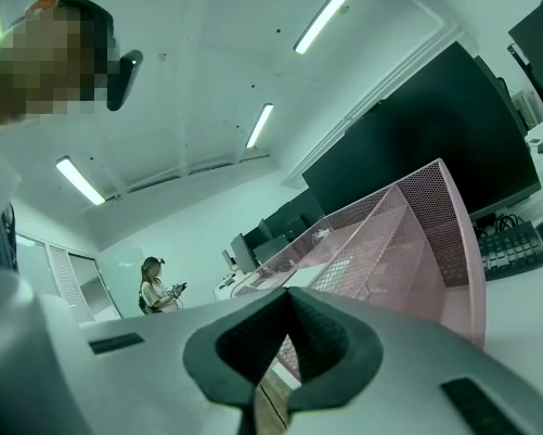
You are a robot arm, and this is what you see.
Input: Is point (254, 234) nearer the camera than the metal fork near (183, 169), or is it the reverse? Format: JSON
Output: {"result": null}
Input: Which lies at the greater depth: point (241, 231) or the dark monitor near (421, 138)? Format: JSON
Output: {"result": "point (241, 231)"}
